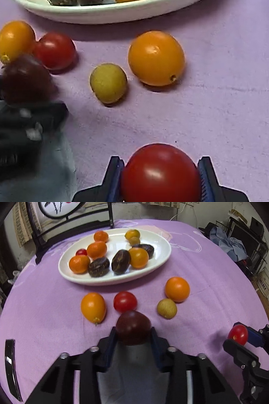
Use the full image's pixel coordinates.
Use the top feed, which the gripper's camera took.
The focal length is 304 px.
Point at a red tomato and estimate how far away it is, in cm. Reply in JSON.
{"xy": [161, 180], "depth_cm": 10.1}
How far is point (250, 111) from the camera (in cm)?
19.1
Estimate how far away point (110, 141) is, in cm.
18.3
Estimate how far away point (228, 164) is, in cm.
16.7
